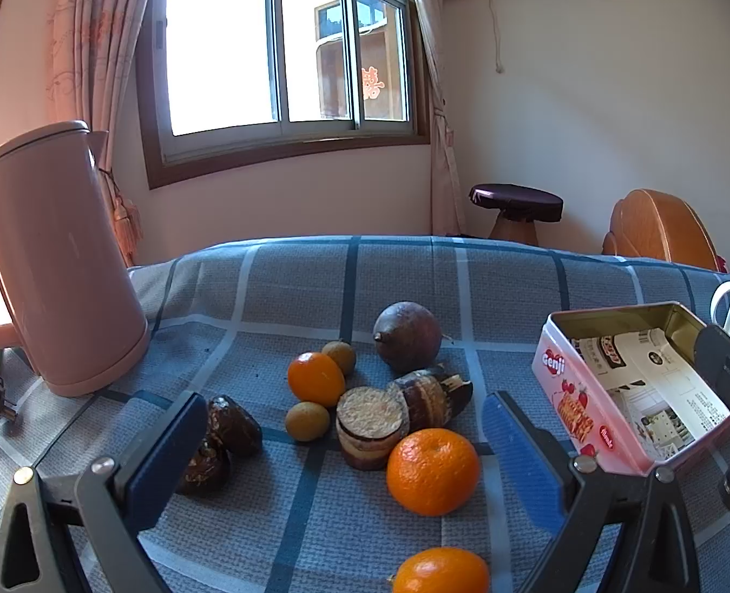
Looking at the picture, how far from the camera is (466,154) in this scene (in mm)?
2278

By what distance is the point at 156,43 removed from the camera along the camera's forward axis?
652 mm

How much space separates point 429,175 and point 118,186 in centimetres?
196.5

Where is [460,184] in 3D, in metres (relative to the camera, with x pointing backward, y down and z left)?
(-2.407, -0.867, -0.754)

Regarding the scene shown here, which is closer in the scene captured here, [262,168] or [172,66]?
[172,66]

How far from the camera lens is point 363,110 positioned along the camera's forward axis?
1596 millimetres

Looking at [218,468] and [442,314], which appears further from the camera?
[442,314]

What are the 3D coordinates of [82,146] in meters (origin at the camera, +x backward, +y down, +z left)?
(-0.178, -0.127, 0.232)

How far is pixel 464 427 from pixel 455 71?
2.612 meters

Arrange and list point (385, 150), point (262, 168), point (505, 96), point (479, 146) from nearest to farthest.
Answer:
1. point (262, 168)
2. point (385, 150)
3. point (505, 96)
4. point (479, 146)

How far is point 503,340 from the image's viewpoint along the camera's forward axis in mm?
270

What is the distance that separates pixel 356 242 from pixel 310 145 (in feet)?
3.831

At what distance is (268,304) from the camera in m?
0.292

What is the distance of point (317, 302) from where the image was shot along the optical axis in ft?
0.965

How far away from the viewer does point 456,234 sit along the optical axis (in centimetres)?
238.7

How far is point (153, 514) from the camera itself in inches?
2.33

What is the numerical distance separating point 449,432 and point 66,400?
1.027 feet

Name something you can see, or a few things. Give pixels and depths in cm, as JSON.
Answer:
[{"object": "large orange", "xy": [433, 470], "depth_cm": 13.4}, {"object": "checked cloth", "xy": [299, 525], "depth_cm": 13.8}]
